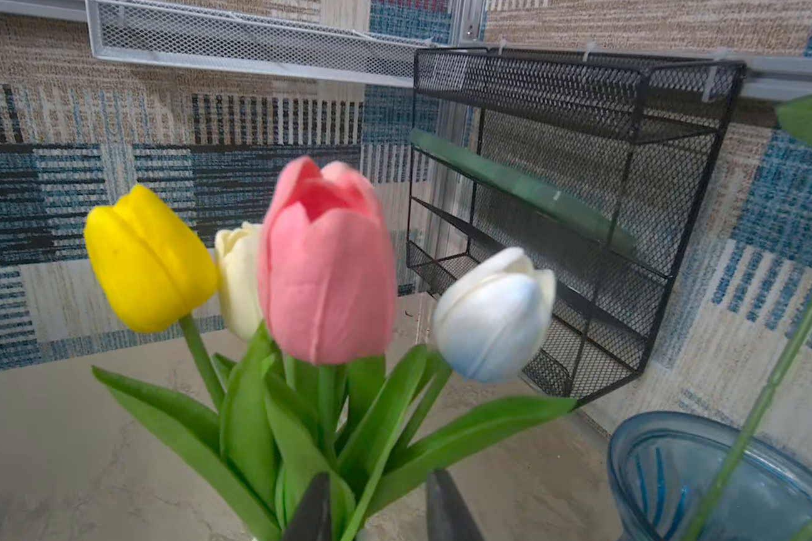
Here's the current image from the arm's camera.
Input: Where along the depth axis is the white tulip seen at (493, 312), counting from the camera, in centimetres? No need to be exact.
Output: roughly 13 cm
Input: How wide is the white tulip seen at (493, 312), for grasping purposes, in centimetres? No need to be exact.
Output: roughly 4 cm
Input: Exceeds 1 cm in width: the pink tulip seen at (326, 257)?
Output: yes
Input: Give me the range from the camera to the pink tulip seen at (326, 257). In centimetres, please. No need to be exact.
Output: roughly 9 cm
